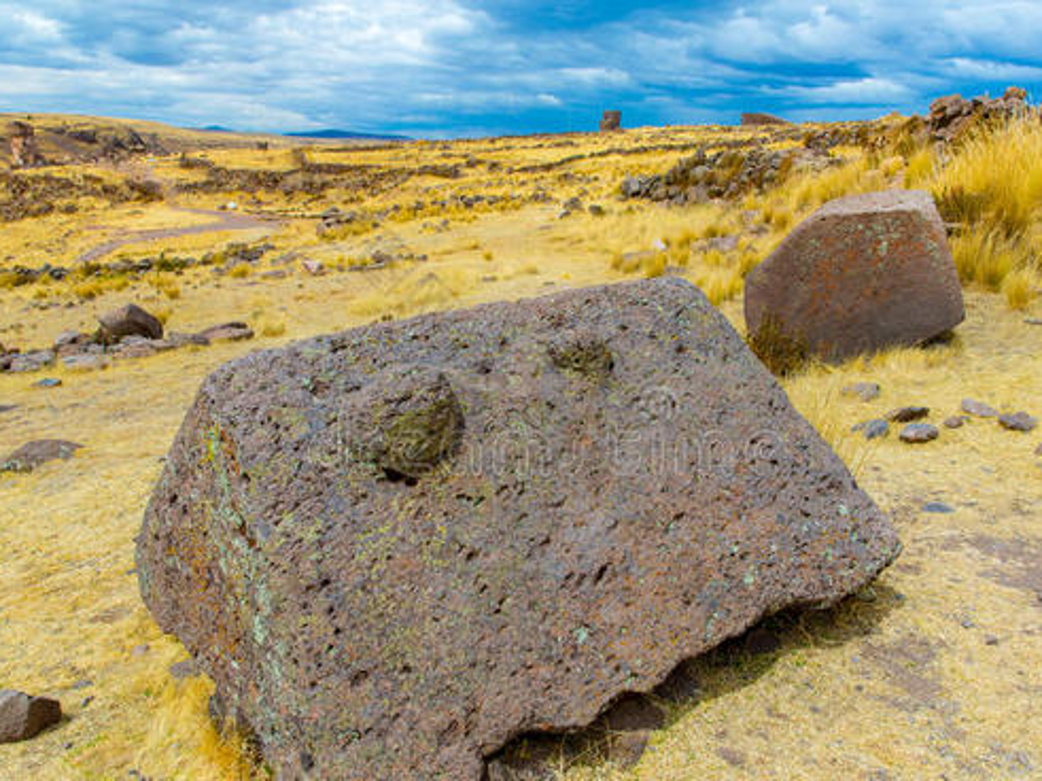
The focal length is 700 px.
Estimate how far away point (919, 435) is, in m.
4.496
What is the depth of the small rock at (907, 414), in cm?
475.8
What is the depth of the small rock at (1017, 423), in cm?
450.6
